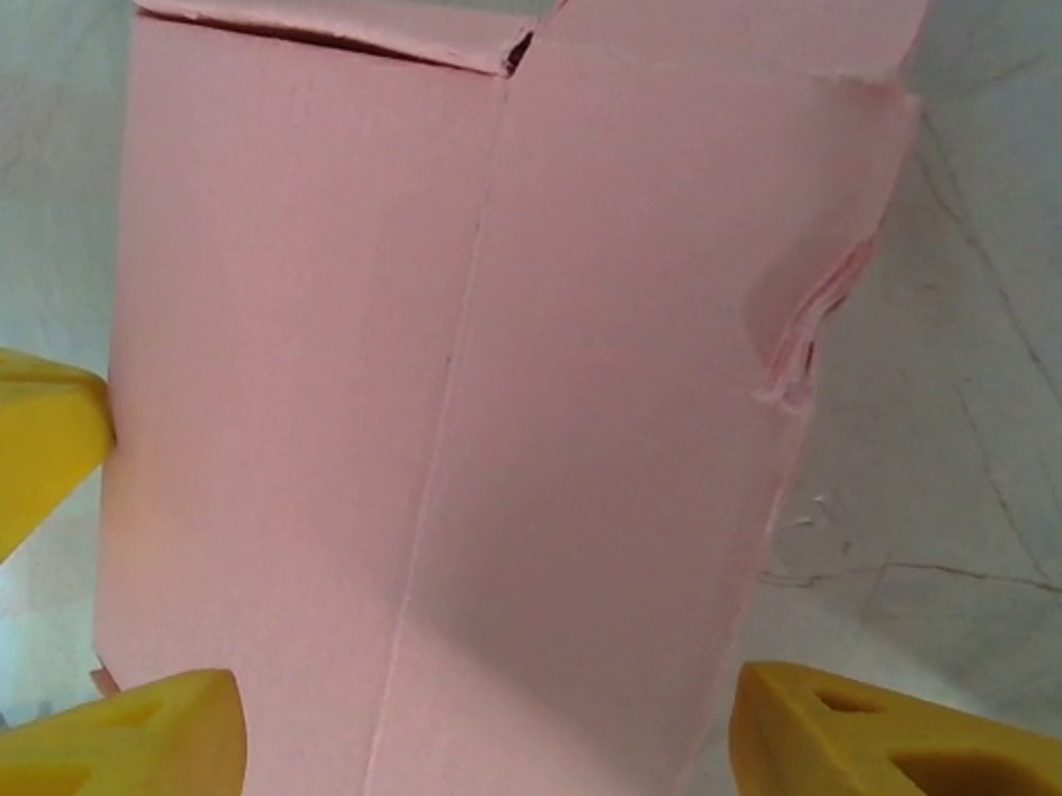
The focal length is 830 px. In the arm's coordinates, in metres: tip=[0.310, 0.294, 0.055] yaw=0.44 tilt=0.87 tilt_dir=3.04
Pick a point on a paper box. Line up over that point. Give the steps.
Paper box: pixel (478, 281)
Where the gripper would land: (525, 695)
Error right in the image ~ -0.006 m
Error up in the image ~ 0.049 m
Image right, in the arm's axes = (cos(yaw), sin(yaw)) = (cos(0.44), sin(0.44)) = (0.905, 0.426)
Image up, in the arm's axes = (-sin(yaw), cos(yaw)) = (-0.426, 0.905)
Move = error right * image right + error up * image up = -0.006 * (0.905, 0.426) + 0.049 * (-0.426, 0.905) = (-0.026, 0.042) m
Goal = tip + move = (0.310, 0.294) + (-0.026, 0.042) = (0.284, 0.336) m
Distance to move = sqrt((-0.026)**2 + 0.042**2) = 0.049 m
Already lined up (within 0.02 m)? 0.049 >= 0.02, so no
